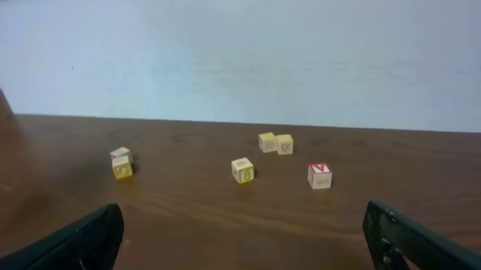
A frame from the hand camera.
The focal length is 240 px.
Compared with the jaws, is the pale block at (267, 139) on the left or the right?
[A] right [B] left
A
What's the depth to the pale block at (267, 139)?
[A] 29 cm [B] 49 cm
B
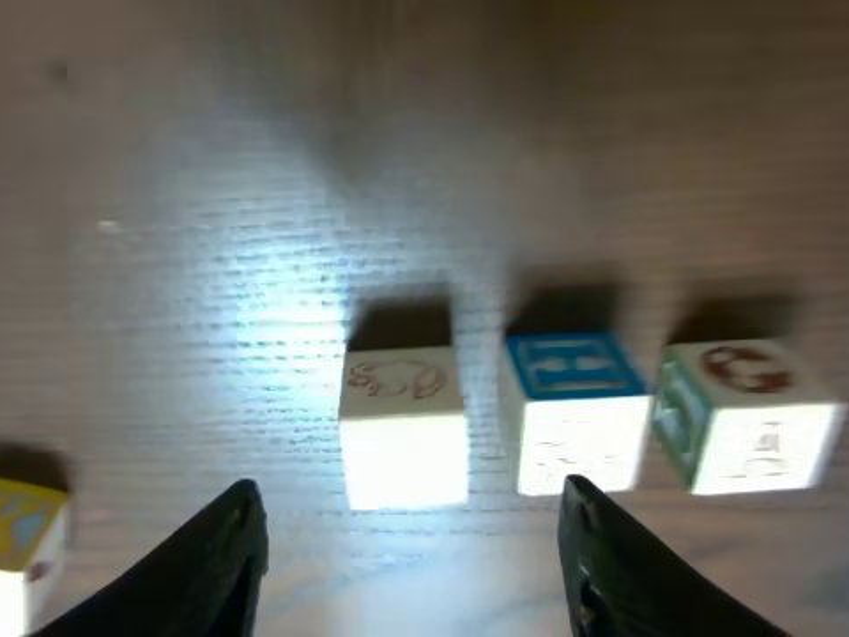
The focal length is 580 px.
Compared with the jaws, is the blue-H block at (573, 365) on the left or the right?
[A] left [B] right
B
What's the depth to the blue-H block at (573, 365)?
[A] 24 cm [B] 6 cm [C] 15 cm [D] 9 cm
C
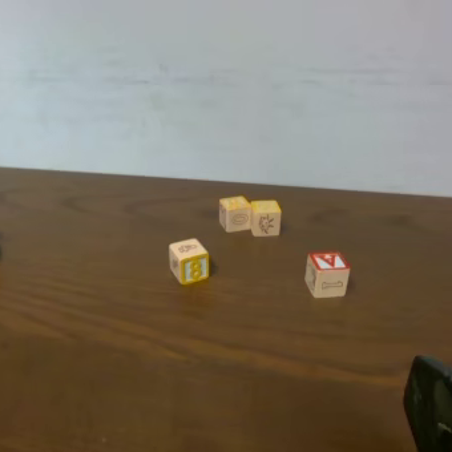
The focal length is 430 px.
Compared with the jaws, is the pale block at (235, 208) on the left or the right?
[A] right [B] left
A
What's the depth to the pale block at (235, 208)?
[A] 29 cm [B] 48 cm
B
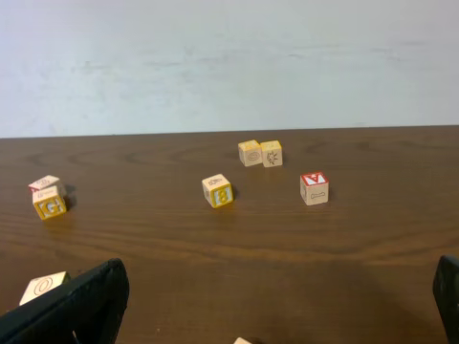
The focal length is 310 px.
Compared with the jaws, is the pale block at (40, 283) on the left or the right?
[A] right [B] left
B
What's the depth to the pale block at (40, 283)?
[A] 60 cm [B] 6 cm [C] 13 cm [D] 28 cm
D
